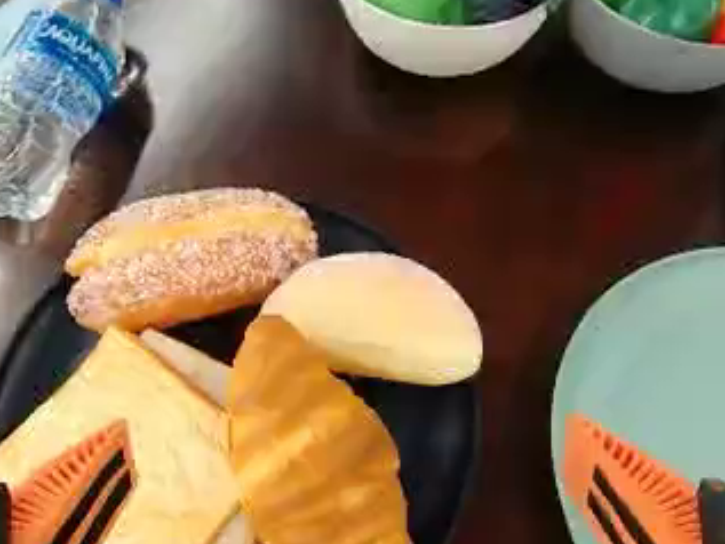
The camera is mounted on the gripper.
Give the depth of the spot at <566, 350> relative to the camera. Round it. about 32 cm
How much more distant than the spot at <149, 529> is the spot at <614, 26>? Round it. about 14 cm
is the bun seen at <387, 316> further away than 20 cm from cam yes
